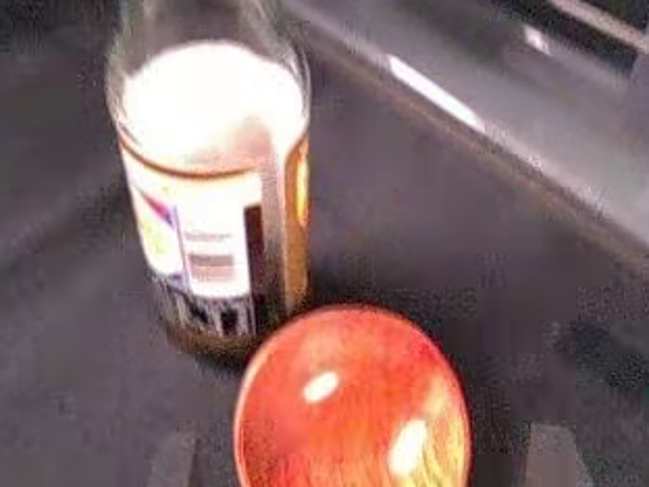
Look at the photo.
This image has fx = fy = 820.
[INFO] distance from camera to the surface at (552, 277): 27.8 cm
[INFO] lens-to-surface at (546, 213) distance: 29.5 cm
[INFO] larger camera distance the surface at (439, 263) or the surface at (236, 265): the surface at (439, 263)
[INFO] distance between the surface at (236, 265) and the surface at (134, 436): 6.6 cm
